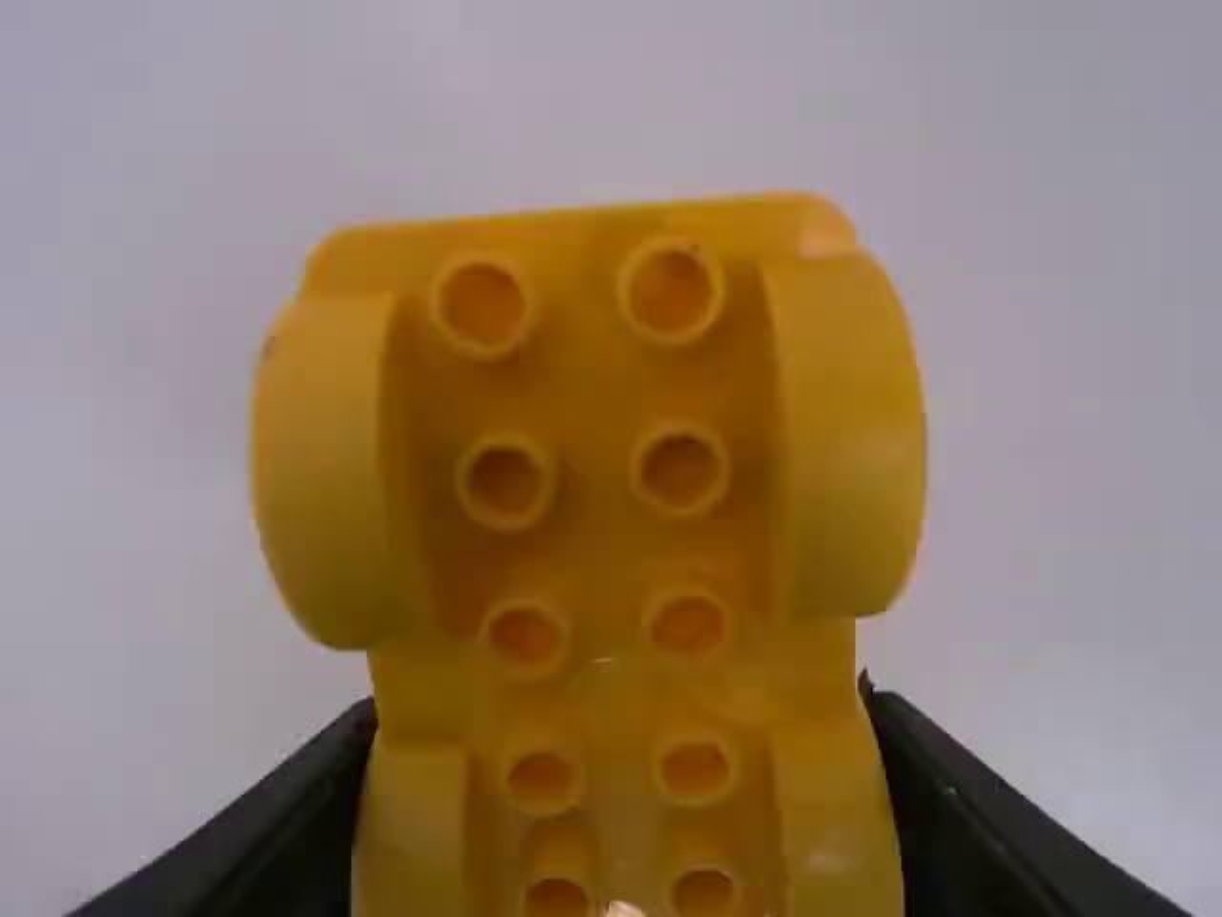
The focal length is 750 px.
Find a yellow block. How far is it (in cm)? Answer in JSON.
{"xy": [594, 554], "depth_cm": 7.3}
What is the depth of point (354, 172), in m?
0.162
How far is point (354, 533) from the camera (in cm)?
6.3
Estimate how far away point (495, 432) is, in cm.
6.9
